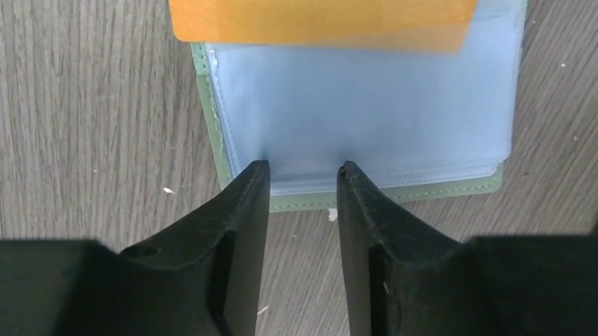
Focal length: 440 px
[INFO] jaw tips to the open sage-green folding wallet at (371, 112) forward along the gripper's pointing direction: 1.0cm.
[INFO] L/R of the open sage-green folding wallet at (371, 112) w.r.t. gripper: Right.
